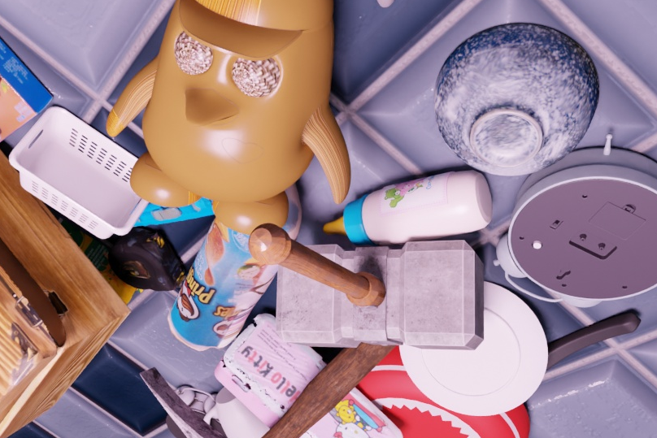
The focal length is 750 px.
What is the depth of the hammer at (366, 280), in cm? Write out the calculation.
Edge pixels: (250, 251), (483, 270)
True span across the view ≈ 16.7 cm
Apparent span = √((483 - 250)² + (270 - 251)²) = 234 px
Depth = focal length · true span / apparent span = 750 · 16.7 / 234 = 53.5 cm
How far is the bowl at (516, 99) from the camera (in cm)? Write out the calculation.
Edge pixels: (435, 97), (599, 97)
True span across the view ≈ 11.6 cm
Apparent span = 599 - 435 = 164 px
Depth = focal length · true span / apparent span = 750 · 11.6 / 164 = 53.0 cm
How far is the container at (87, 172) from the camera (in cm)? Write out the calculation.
Edge pixels: (24, 135), (141, 214)
True span across the view ≈ 13.7 cm
Apparent span = √((141 - 24)² + (214 - 135)²) = 141 px
Depth = focal length · true span / apparent span = 750 · 13.7 / 141 = 72.9 cm
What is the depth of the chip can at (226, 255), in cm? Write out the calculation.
Edge pixels: (292, 186), (203, 351)
True span across the view ≈ 18.2 cm
Apparent span = √((292 - 203)² + (351 - 186)²) = 187 px
Depth = focal length · true span / apparent span = 750 · 18.2 / 187 = 73.0 cm
